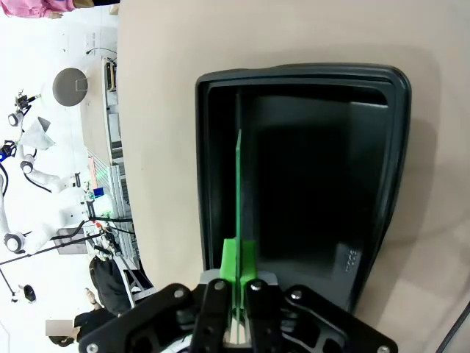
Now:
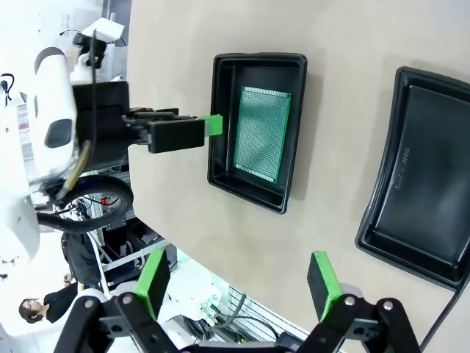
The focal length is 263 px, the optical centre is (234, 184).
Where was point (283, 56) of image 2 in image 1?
[342, 71]
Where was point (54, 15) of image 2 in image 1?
[78, 34]
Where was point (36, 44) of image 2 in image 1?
[61, 64]
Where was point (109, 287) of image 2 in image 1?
hidden
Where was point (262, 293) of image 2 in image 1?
out of view
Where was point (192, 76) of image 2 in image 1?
[181, 112]
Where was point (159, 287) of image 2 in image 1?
on the gripper
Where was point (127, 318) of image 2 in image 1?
on the gripper
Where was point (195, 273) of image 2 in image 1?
hidden
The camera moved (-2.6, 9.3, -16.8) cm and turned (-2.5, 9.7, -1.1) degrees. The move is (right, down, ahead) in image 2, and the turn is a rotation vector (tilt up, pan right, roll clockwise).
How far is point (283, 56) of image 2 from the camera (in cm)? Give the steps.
Match in image 1: (342, 71)
Lens distortion: too large to triangulate
Estimated depth ≈ 26.7 cm
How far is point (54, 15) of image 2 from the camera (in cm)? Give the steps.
Match in image 1: (78, 34)
Lens distortion: too large to triangulate
Estimated depth ≈ 198.6 cm
